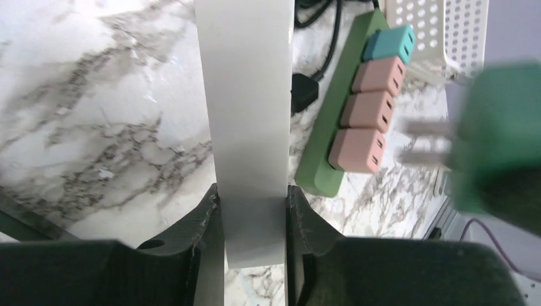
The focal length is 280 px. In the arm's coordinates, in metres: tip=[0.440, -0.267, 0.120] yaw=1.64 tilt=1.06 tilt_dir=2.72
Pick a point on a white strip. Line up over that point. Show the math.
White strip: at (245, 27)
Going straight down, the gripper lands at: (259, 191)
Gap right in the image ≈ -0.042 m
Gap up in the image ≈ 0.059 m
Image right, in the arm's axes = (cos(yaw), sin(yaw)) = (cos(1.64), sin(1.64)) = (-0.069, 0.998)
Image up, in the arm's axes = (-sin(yaw), cos(yaw)) = (-0.998, -0.069)
Move = gap right × image right + gap up × image up = -0.042 × (-0.069, 0.998) + 0.059 × (-0.998, -0.069) = (-0.056, -0.046) m
New position = tip + move = (0.440, -0.267) + (-0.056, -0.046) = (0.384, -0.313) m
Distance to move = √((-0.056)² + (-0.046)²) = 0.072 m
Lined up before moving (within 0.02 m)? 0.072 ≥ 0.02, so no
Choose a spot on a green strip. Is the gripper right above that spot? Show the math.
Green strip: at (318, 178)
Going straight down, the gripper lands at: (259, 191)
Gap right in the image ≈ 0.134 m
Gap up in the image ≈ -0.003 m
Image right, in the arm's axes = (cos(yaw), sin(yaw)) = (cos(1.64), sin(1.64)) = (-0.069, 0.998)
Image up, in the arm's axes = (-sin(yaw), cos(yaw)) = (-0.998, -0.069)
Move = gap right × image right + gap up × image up = 0.134 × (-0.069, 0.998) + (-0.003) × (-0.998, -0.069) = (-0.006, 0.134) m
New position = tip + move = (0.440, -0.267) + (-0.006, 0.134) = (0.434, -0.133) m
Distance to move = √((-0.006)² + 0.134²) = 0.134 m
Lined up (within 0.02 m)? 0.134 ≥ 0.02, so no
